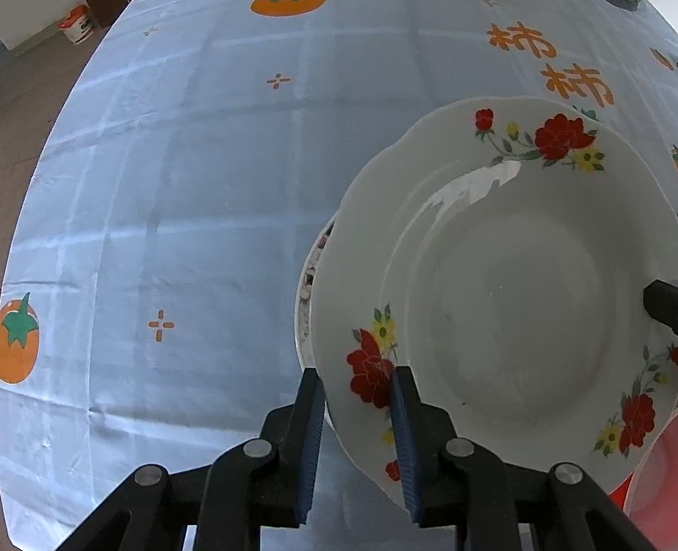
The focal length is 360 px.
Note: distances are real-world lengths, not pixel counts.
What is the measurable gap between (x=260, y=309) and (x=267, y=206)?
2.80 inches

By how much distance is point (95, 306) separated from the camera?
23.0cm

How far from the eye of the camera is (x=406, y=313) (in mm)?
138

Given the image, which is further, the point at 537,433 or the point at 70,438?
the point at 70,438

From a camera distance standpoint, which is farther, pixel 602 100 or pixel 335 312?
pixel 602 100

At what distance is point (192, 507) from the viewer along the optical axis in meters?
0.06

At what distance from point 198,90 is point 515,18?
0.35 metres

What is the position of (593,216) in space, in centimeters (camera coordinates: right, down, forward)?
(11.7, -2.8, 13.7)

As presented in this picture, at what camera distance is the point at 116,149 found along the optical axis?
0.28 m

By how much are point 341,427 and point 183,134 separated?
0.876 ft

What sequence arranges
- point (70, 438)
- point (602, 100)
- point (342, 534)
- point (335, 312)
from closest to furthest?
1. point (335, 312)
2. point (342, 534)
3. point (70, 438)
4. point (602, 100)

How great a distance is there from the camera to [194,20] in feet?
1.10

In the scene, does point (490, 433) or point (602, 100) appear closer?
point (490, 433)

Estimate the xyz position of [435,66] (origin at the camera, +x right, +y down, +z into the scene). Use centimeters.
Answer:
(8.3, -18.6, 27.6)

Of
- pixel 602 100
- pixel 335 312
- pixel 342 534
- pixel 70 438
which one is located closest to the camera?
pixel 335 312

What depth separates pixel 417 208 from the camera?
0.13 metres

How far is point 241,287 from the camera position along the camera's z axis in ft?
0.74

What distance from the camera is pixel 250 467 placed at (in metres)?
0.07

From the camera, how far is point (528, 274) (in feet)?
0.47

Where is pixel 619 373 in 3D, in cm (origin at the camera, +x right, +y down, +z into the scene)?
(13.3, 4.6, 13.0)

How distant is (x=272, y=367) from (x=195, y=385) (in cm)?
5.2

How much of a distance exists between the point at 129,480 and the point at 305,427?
1.83 inches

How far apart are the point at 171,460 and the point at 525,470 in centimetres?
21.0
